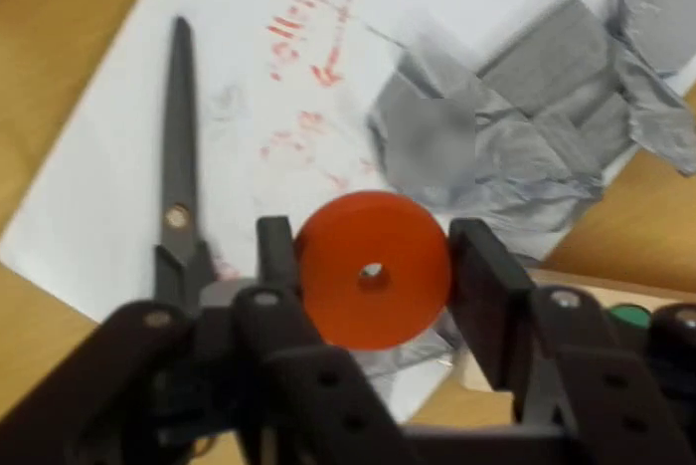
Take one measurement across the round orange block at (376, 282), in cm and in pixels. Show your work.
True size: about 3.6 cm
Edges: (363, 191), (387, 348)
Size in the image = sqrt((387 - 363)^2 + (348 - 191)^2) = 159 px
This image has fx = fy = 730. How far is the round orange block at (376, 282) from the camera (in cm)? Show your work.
Depth = focal length * true size / size in the image = 730 * 3.6 / 159 = 16.5 cm
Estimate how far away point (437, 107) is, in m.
0.291
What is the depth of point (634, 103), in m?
0.279
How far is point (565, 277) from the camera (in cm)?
31.1
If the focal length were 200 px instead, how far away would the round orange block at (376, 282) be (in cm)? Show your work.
Depth = focal length * true size / size in the image = 200 * 3.6 / 159 = 4.5 cm
